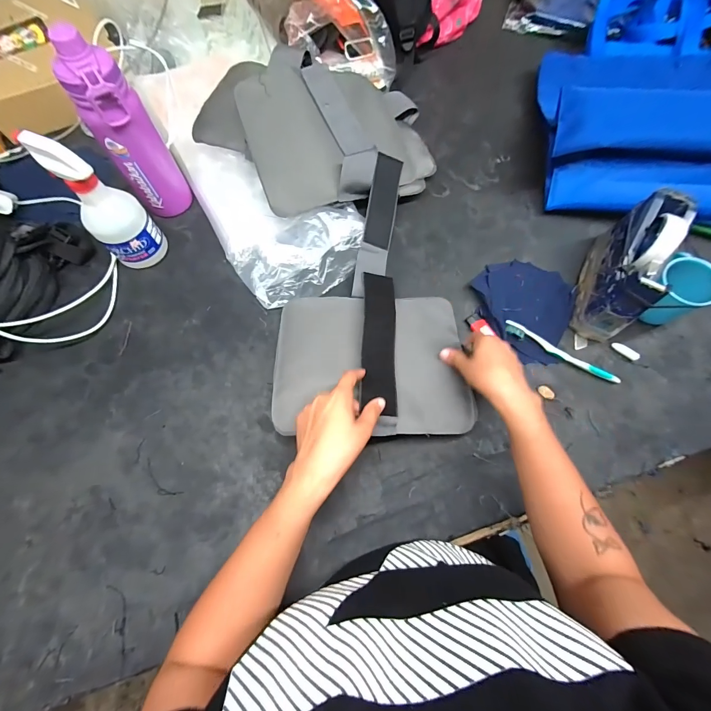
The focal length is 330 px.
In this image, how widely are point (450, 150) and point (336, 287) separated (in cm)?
37.1

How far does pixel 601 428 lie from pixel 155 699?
22.42 inches

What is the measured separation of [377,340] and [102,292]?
17.37 inches

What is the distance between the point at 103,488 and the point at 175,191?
1.521ft

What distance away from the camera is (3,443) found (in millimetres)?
439

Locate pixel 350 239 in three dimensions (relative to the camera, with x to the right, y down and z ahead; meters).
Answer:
(-0.009, -0.194, 0.547)

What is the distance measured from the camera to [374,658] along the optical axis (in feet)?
0.67

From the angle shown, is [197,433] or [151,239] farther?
[151,239]

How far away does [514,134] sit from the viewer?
65.4 centimetres

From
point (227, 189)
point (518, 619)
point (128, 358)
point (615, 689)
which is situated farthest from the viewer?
point (227, 189)

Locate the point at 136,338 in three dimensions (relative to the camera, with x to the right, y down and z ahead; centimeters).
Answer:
(-33.3, -2.6, 49.9)

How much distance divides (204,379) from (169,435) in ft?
0.29

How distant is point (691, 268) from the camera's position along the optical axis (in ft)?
1.53

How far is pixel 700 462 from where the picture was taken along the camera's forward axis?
1129 mm

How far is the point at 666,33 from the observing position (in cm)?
66.1

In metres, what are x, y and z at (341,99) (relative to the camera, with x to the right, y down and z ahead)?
(-0.024, -0.428, 0.548)

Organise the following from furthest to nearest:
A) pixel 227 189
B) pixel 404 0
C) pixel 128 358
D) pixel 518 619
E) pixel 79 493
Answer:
1. pixel 404 0
2. pixel 227 189
3. pixel 128 358
4. pixel 79 493
5. pixel 518 619

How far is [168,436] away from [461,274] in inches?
19.94

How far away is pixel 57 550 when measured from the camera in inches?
15.83

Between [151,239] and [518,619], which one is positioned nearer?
[518,619]

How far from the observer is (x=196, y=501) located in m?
0.42

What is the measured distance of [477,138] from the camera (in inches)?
25.44

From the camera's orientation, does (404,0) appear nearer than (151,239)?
No
